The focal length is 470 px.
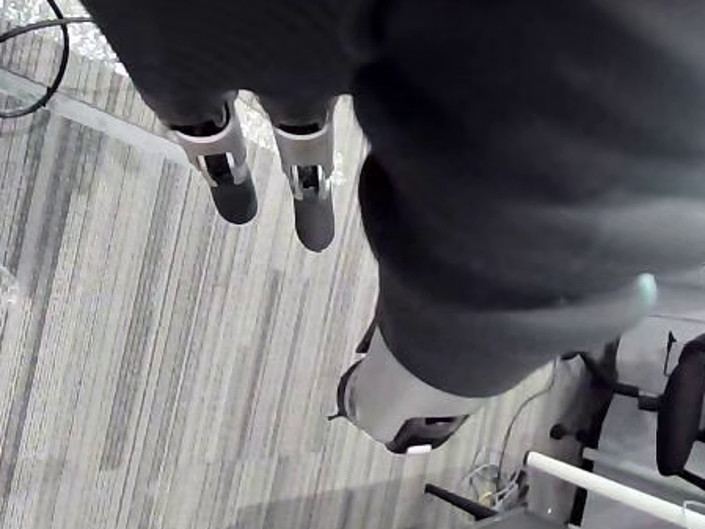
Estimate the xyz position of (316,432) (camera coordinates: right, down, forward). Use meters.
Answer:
(-0.069, 0.332, 0.919)

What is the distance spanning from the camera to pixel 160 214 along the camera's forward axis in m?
0.685

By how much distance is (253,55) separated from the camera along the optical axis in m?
0.077

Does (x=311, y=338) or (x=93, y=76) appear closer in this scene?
(x=93, y=76)

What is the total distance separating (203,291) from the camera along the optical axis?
744 mm

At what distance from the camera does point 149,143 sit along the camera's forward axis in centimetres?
66.6

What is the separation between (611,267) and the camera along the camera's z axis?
0.059 m

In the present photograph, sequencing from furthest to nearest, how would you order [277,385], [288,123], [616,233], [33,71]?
[277,385]
[33,71]
[288,123]
[616,233]

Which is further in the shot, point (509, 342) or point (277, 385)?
point (277, 385)

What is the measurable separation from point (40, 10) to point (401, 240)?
665 mm

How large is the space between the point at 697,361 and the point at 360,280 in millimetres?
1339

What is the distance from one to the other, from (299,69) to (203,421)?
0.773 m

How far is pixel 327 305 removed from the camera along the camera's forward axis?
0.915m

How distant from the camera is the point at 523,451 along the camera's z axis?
1.681m

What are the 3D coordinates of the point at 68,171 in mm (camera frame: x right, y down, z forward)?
(-338, -109, 597)

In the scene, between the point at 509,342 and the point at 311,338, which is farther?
the point at 311,338

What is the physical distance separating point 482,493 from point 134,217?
52.62 inches

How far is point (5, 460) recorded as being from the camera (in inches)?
22.47

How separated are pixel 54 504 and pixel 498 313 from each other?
2.446 ft

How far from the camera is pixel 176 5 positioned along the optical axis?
6.8 centimetres

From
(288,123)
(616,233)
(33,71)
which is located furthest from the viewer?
(33,71)

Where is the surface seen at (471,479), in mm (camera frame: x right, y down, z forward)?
(368, 657, 1392)

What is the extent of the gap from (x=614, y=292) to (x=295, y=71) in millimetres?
60
